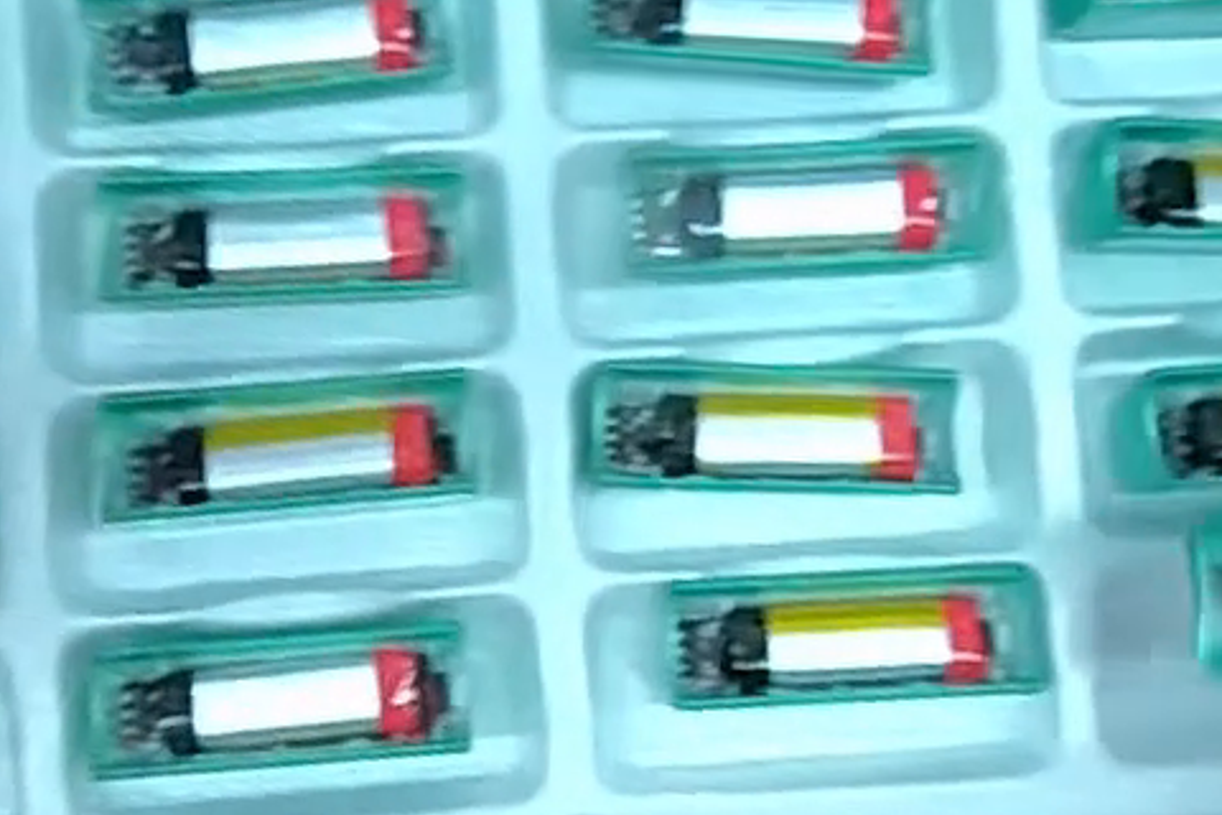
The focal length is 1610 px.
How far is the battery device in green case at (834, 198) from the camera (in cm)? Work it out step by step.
Endpoints: (628, 222), (993, 200)
Real size ≈ 8.2 cm
Size in the image = √((993 - 628)² + (222 - 200)²) = 366 px
Distance from the camera = focal length × real size / size in the image = 1610 × 8.2 / 366 = 36.1 cm
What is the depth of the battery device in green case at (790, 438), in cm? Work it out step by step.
Endpoints: (583, 426), (950, 440)
Real size ≈ 8.0 cm
Size in the image = √((950 - 583)² + (440 - 426)²) = 367 px
Distance from the camera = focal length × real size / size in the image = 1610 × 8.0 / 367 = 35.1 cm
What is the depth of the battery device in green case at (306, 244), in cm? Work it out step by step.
Endpoints: (114, 244), (452, 232)
Real size ≈ 7.5 cm
Size in the image = √((452 - 114)² + (244 - 232)²) = 338 px
Distance from the camera = focal length × real size / size in the image = 1610 × 7.5 / 338 = 35.7 cm
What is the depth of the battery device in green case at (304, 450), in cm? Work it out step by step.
Endpoints: (95, 445), (467, 410)
Real size ≈ 8.1 cm
Size in the image = √((467 - 95)² + (445 - 410)²) = 374 px
Distance from the camera = focal length × real size / size in the image = 1610 × 8.1 / 374 = 34.9 cm
